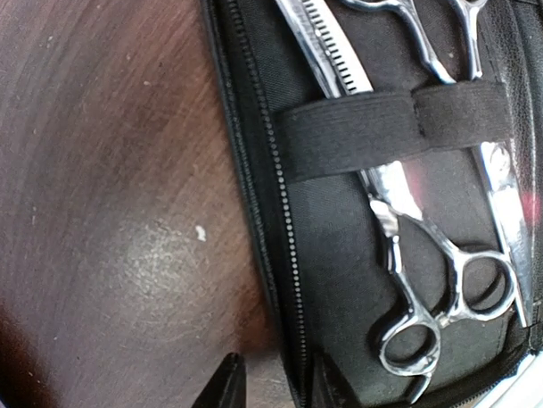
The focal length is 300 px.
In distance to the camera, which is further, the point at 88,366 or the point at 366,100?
the point at 88,366

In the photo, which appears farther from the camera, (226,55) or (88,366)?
(88,366)

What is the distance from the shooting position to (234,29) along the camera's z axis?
7.4 cm

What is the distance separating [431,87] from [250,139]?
0.054 metres

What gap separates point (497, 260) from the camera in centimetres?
8.4

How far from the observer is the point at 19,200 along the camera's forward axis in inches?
3.55

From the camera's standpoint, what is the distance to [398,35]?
7.2 centimetres

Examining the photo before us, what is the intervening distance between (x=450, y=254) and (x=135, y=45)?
4.73 inches

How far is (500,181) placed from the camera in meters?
0.076

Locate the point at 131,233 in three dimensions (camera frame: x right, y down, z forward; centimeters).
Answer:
(-4.6, 0.9, 9.1)

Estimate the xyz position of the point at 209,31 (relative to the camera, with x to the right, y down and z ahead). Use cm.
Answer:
(-1.8, -5.1, 7.8)

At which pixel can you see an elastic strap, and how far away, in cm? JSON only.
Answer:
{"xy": [392, 127], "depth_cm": 7.3}

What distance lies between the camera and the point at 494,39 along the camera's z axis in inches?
2.72

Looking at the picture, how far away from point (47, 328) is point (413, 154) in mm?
155

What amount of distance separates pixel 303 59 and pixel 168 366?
11.5 cm

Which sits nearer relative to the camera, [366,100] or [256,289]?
[366,100]

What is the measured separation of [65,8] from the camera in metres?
0.078

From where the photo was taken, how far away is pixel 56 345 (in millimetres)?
101
